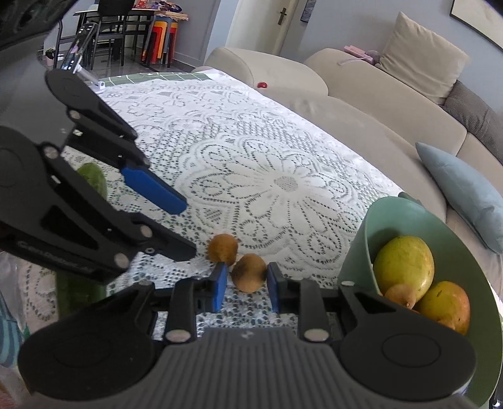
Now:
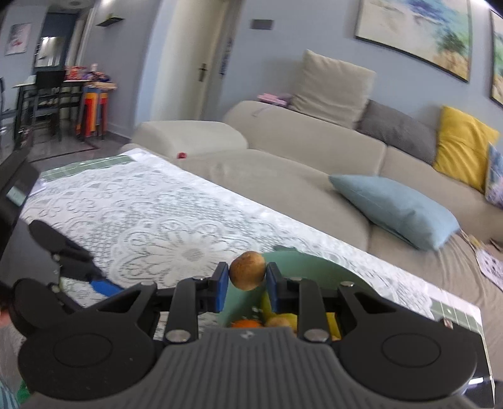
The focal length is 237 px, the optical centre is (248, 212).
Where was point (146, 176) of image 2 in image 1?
[225, 94]
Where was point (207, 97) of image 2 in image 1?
[284, 41]
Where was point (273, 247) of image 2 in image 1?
[369, 198]
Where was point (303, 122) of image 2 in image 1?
[389, 83]
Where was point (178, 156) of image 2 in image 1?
[259, 85]
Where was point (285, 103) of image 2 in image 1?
[372, 60]
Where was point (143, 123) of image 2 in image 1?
[221, 48]
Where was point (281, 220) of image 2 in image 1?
[374, 172]
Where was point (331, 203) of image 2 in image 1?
[416, 171]
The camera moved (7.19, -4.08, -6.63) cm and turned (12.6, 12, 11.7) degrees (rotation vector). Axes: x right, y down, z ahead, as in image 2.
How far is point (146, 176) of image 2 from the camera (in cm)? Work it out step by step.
Match in image 1: (225, 94)
Lens distortion: too large to triangulate
Depth by eye ≈ 59.7 cm
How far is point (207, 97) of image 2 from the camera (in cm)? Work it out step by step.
Match in image 1: (284, 41)
Lens distortion: too large to triangulate
Depth by eye ≈ 285.9 cm
